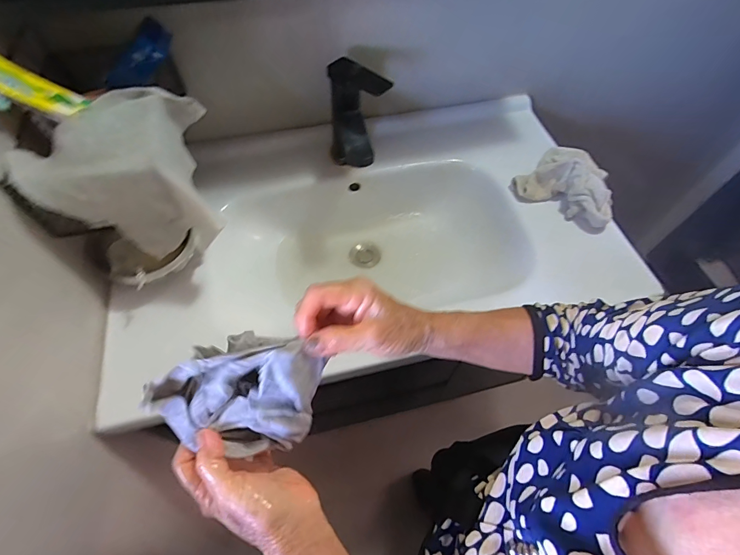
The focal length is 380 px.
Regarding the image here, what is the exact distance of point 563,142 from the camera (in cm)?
107.9

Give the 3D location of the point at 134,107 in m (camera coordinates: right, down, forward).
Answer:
(-0.284, -0.205, 0.456)

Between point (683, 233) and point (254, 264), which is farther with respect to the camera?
point (683, 233)

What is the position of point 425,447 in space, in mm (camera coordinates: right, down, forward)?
(171, 524, 1165)

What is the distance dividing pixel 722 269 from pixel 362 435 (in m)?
1.657

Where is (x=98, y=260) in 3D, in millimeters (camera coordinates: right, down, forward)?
(-362, -23, 506)

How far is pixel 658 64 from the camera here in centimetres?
86.9

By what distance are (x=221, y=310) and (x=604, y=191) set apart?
0.643 metres

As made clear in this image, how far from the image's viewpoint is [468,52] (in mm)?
728

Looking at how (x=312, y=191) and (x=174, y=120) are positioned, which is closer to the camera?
(x=174, y=120)

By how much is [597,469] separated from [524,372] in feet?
0.518

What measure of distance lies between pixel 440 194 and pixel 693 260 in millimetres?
1486

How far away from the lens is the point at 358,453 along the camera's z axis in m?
1.156

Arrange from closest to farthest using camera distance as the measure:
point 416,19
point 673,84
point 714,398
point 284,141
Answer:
1. point 714,398
2. point 416,19
3. point 284,141
4. point 673,84

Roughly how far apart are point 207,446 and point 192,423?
0.022 m

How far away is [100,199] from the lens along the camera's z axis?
0.426m

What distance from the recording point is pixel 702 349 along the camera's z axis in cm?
23.5

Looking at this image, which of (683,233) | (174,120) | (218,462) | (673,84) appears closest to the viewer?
(218,462)

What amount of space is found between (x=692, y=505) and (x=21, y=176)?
1.953 feet

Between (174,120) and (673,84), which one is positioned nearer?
(174,120)

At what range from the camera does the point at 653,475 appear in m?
0.200

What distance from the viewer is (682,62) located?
2.887ft

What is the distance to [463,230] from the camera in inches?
28.61
